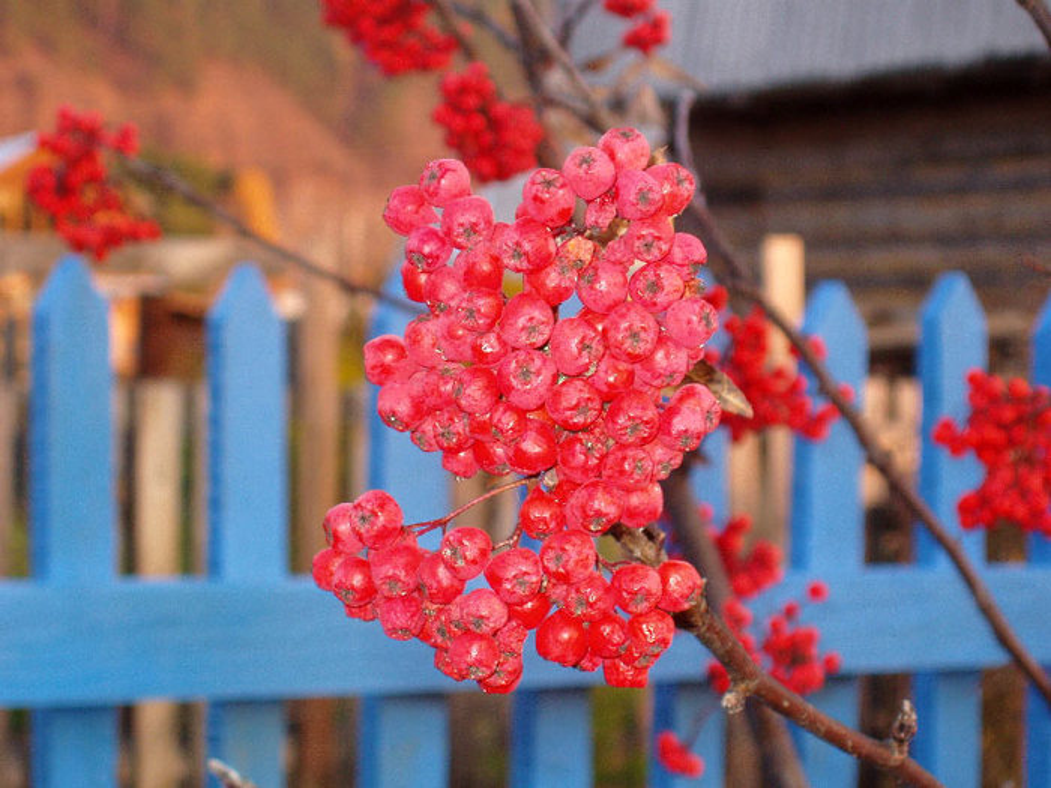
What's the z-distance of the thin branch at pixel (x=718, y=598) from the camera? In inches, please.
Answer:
15.8 inches.
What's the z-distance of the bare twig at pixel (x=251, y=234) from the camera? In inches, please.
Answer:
18.0 inches.
